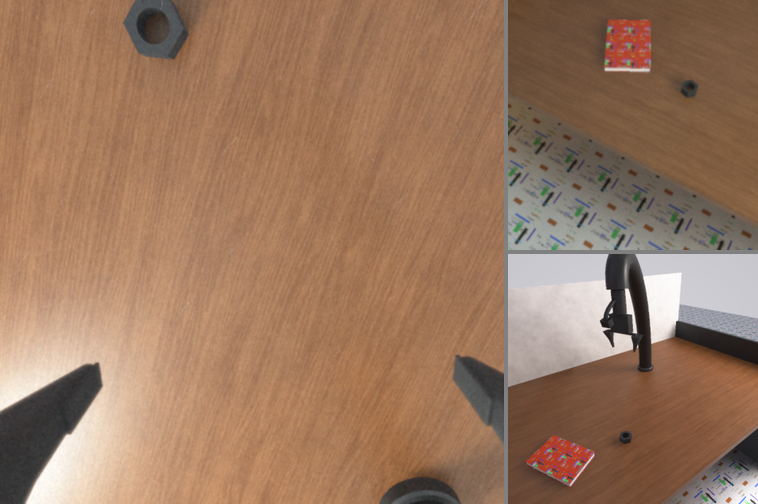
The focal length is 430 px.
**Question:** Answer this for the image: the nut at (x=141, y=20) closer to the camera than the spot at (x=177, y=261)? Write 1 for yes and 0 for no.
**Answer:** 1

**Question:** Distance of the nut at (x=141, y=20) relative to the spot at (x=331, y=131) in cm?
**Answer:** 17 centimetres.

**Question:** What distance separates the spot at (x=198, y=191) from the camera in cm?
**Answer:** 37 centimetres.

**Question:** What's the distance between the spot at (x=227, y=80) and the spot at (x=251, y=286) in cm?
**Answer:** 18 centimetres.

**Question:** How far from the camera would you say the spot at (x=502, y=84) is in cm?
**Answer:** 33 centimetres.

